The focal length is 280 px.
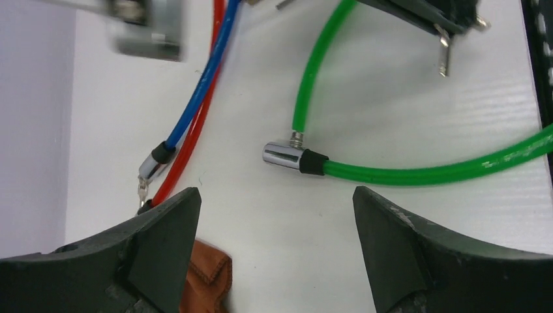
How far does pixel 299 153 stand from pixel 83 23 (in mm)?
612

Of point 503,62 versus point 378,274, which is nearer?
point 378,274

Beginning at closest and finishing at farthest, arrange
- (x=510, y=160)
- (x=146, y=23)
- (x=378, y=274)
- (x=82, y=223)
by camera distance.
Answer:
(x=146, y=23)
(x=378, y=274)
(x=510, y=160)
(x=82, y=223)

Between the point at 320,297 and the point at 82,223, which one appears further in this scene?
the point at 82,223

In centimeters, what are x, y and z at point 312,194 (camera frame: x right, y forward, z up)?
(2.8, 25.2, -3.3)

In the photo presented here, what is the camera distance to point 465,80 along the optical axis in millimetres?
194

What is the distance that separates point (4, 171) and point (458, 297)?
2.280 ft

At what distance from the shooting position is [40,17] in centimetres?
57.2

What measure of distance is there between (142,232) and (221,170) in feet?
0.760

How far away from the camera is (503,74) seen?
182 millimetres

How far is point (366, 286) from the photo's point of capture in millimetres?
219

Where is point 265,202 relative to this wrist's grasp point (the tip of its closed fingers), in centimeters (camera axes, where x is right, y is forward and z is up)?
(-1.4, 13.1, -2.6)

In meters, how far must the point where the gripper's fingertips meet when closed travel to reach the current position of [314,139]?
0.116

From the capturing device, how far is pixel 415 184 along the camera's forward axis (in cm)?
20.0

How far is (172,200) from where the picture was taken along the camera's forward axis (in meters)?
0.120

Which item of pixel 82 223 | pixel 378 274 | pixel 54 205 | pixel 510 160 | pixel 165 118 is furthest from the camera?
pixel 54 205

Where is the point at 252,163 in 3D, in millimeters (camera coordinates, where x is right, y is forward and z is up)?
(-30, 293, -7)

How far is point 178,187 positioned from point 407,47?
0.295 meters

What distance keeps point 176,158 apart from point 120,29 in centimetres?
27.3

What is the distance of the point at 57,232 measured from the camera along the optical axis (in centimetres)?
55.2

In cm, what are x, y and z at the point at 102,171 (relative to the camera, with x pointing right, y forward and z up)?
(-30.6, 47.7, -2.4)

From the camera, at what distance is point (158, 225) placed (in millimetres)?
96

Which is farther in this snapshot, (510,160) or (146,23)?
(510,160)

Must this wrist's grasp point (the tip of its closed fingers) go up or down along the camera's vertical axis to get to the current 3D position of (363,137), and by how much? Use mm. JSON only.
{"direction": "up", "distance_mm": 35}

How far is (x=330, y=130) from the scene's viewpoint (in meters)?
0.247

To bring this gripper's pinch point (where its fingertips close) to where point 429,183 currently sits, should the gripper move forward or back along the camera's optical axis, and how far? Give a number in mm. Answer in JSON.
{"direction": "forward", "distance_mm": 46}

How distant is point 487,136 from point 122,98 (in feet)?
1.610
